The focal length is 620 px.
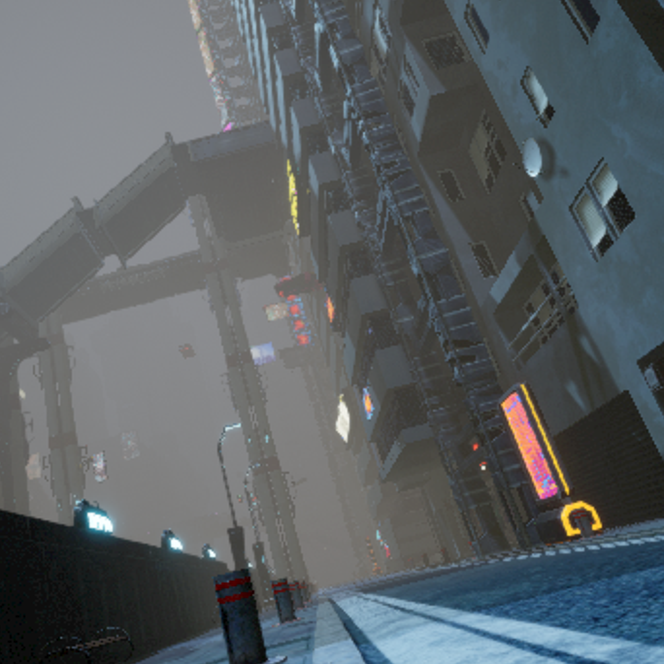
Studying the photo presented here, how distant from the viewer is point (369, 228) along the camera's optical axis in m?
23.7

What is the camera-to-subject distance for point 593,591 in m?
4.02

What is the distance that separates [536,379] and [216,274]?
40.0 m

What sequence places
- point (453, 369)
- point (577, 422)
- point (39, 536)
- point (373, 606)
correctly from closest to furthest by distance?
point (39, 536) < point (373, 606) < point (577, 422) < point (453, 369)

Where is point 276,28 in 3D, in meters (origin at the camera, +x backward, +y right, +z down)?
(-28.97, -2.76, -14.12)

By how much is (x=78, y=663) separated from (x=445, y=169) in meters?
19.2

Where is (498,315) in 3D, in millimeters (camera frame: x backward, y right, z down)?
(-19566, 4810, -478)

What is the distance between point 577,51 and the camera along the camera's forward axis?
40.2 ft

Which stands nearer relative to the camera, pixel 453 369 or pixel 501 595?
pixel 501 595

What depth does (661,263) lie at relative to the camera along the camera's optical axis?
38.0ft

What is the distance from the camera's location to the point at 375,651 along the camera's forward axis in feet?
12.6

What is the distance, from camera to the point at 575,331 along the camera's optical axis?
1500 centimetres

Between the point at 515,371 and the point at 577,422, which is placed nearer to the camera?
the point at 577,422

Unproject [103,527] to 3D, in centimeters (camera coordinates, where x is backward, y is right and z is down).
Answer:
(-991, -384, 327)

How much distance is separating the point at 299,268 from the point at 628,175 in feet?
170

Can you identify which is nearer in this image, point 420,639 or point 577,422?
point 420,639

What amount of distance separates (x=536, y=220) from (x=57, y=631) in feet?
43.0

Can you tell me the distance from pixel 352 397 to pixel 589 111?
42298 millimetres

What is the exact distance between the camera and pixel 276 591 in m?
8.36

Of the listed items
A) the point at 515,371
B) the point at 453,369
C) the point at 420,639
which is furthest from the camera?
the point at 515,371

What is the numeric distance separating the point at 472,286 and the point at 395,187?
420cm

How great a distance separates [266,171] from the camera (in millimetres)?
41658

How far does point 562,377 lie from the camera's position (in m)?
16.2
